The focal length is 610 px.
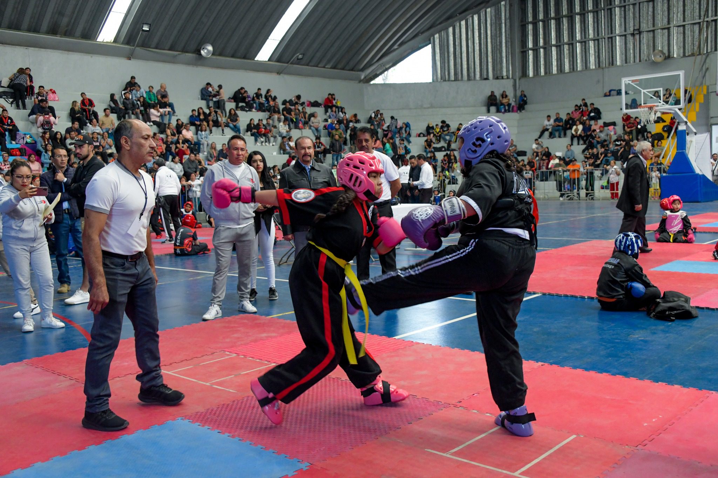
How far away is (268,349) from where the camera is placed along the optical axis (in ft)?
18.4

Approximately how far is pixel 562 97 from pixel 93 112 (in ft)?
85.9

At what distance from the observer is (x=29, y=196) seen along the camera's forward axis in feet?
20.7

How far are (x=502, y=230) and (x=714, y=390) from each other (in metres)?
2.06

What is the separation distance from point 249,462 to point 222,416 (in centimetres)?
76

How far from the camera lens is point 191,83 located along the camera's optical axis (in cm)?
2972

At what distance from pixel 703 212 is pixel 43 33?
985 inches

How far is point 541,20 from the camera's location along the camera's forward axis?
37000 millimetres

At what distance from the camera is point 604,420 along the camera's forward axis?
3781mm

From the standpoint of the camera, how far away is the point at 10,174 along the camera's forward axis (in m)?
6.62

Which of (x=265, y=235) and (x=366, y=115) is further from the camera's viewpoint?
(x=366, y=115)

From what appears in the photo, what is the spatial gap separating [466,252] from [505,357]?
67 cm

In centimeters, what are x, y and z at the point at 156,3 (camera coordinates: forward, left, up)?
(2528, 840, 976)

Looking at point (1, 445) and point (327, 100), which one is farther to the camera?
point (327, 100)

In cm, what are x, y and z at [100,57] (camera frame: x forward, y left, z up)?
(2647, 1121, 786)

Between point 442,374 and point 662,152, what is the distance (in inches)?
1051

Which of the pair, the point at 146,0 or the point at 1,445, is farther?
the point at 146,0

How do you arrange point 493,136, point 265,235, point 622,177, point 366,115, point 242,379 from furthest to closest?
point 366,115 → point 622,177 → point 265,235 → point 242,379 → point 493,136

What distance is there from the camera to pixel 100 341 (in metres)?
3.98

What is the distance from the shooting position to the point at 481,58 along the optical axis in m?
38.3

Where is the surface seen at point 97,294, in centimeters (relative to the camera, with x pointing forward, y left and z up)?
(385, 165, -35)

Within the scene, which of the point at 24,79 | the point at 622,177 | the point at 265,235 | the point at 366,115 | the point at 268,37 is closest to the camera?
the point at 265,235

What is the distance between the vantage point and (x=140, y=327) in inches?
170
